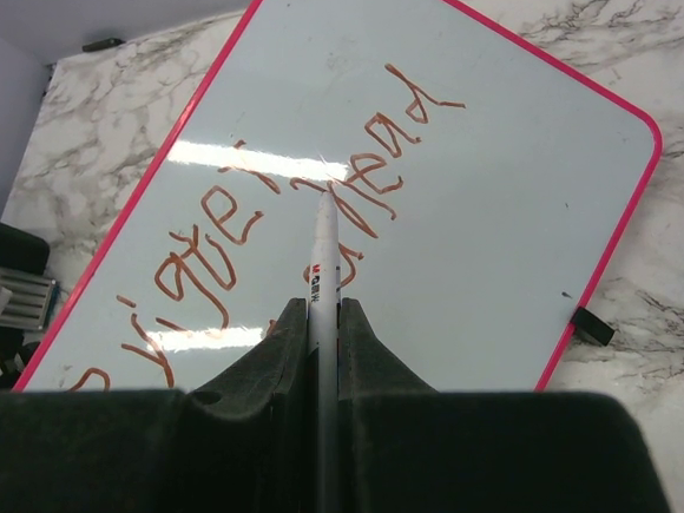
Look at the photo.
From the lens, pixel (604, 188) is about 31.8 centimeters away.
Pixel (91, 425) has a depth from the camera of 3.4 centimeters.
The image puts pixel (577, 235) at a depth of 31.6 centimeters.
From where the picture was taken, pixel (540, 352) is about 31.1 centimeters away.
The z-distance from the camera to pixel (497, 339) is 30.9 centimeters.
